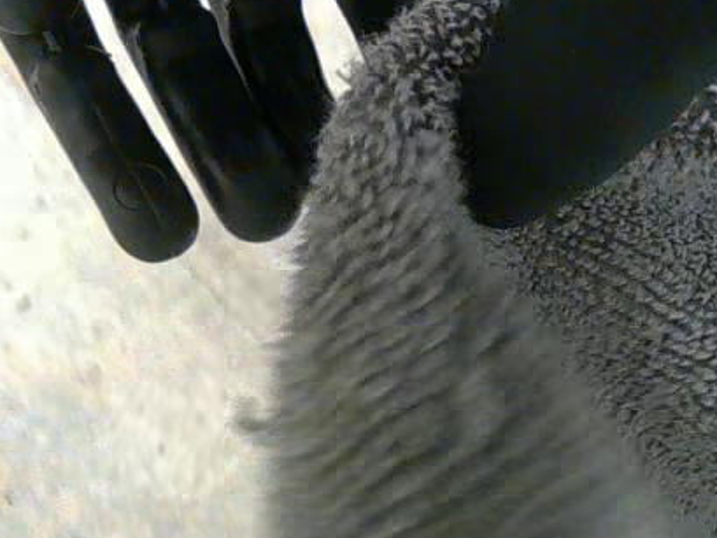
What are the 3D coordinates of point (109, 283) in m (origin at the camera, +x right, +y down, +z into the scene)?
(-0.223, 0.012, 0.610)

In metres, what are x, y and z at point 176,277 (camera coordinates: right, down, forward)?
(-0.168, 0.008, 0.632)

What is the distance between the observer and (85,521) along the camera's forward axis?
561 millimetres

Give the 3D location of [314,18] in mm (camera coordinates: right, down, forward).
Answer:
(-48, -275, 745)

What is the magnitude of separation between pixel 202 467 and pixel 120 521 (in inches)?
3.09

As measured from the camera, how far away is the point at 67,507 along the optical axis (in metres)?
0.559

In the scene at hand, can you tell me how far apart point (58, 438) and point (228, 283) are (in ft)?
0.648

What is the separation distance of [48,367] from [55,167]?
7.13 inches

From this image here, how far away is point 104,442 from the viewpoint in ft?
1.902

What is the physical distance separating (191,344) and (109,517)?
0.158 metres

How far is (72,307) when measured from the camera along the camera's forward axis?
23.43 inches

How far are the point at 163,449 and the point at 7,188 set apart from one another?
269 millimetres

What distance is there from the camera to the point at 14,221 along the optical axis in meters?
0.594

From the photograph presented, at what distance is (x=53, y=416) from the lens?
1.872 ft

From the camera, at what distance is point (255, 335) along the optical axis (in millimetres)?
644

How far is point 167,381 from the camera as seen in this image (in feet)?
1.997

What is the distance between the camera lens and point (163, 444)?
595 millimetres

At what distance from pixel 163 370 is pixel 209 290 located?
0.084 meters
